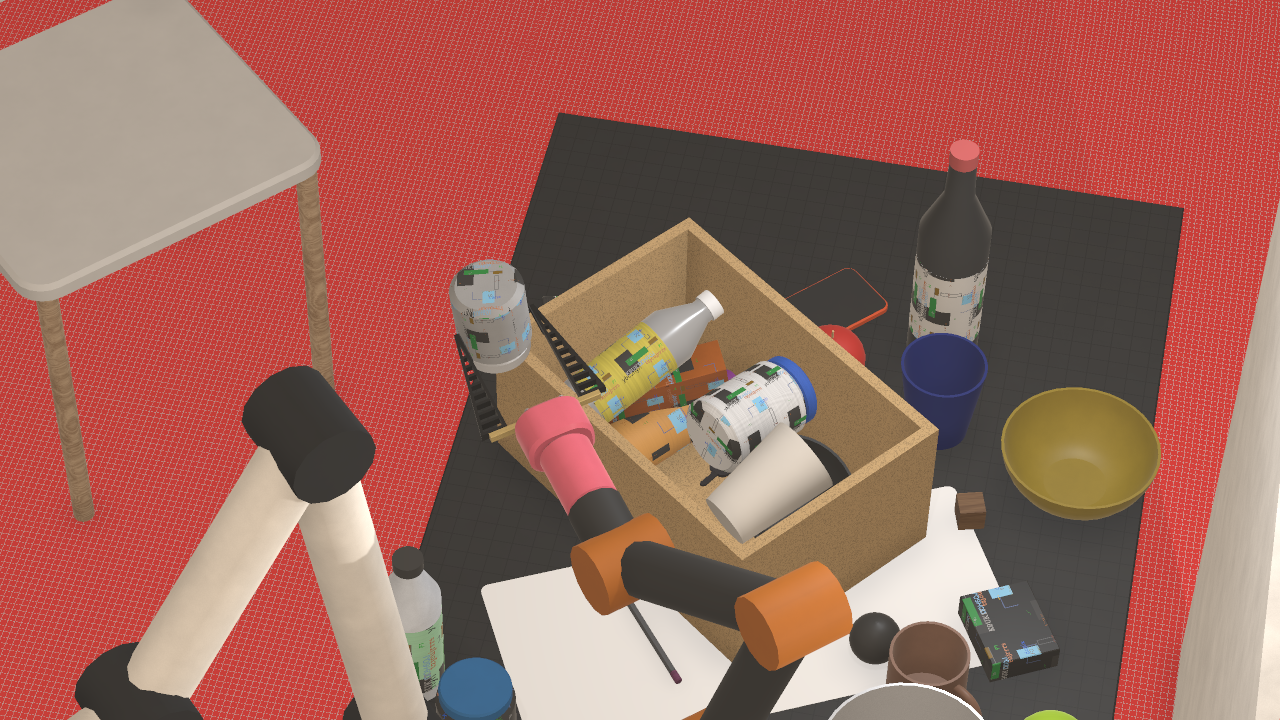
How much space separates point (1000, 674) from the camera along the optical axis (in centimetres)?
336.6

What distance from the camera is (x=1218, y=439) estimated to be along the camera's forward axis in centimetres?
465.3

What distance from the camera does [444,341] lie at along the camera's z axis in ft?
15.60

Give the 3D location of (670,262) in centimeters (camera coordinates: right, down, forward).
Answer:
(3.2, -10.2, 356.3)

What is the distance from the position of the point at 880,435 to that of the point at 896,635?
235 mm

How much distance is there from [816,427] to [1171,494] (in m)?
1.18

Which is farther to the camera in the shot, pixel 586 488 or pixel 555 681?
pixel 555 681

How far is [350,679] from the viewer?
299.3 centimetres

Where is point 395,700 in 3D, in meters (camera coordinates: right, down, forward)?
(-0.216, 0.301, 3.000)

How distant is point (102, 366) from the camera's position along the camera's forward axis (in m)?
4.72

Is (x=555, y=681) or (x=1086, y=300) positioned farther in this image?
(x=1086, y=300)

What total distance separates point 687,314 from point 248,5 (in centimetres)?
194.0

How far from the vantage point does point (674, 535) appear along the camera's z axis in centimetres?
334.5

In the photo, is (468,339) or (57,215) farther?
(57,215)

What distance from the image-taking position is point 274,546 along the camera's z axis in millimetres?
2725

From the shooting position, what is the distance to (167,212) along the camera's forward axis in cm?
427.6

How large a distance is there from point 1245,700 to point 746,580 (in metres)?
0.47
